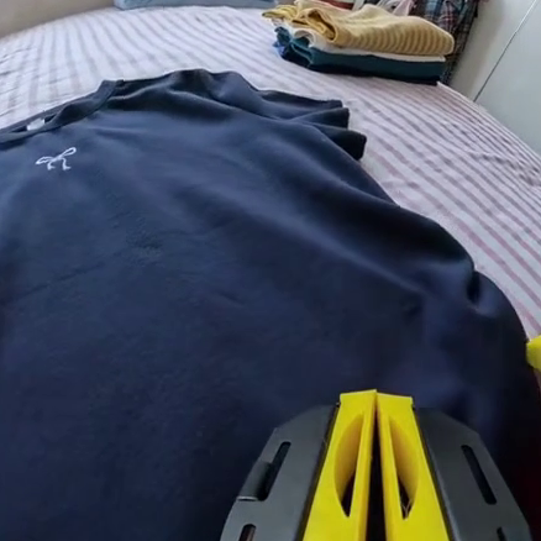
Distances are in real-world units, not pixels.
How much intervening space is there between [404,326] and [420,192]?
0.198 m

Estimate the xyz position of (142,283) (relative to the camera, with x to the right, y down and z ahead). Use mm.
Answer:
(-73, 4, 200)

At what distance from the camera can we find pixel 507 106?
1.124 metres

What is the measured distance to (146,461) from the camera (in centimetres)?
13.1

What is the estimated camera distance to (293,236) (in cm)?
23.2

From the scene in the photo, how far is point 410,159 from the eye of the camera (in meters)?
0.385

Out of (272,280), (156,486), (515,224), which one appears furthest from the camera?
(515,224)

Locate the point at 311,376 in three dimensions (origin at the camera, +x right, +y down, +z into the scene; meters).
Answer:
(0.019, 0.050, 0.163)

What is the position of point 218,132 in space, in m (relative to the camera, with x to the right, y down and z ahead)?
(-0.054, -0.133, 0.339)

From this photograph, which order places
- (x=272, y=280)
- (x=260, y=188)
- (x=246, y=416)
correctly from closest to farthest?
(x=246, y=416), (x=272, y=280), (x=260, y=188)

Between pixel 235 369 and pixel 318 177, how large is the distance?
16.3cm

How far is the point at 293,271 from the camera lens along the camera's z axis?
210 mm

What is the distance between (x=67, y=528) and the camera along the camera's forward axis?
110 mm

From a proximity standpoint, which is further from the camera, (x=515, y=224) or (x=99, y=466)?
(x=515, y=224)

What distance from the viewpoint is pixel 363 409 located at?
101 mm

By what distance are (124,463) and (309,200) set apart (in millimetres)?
201

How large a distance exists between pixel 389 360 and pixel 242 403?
8.1cm

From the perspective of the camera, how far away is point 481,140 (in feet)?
1.656

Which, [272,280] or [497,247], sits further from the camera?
[497,247]

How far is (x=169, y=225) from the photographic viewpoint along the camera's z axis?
234 mm

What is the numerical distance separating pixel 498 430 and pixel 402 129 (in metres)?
0.421

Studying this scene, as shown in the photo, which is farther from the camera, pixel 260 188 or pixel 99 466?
pixel 260 188
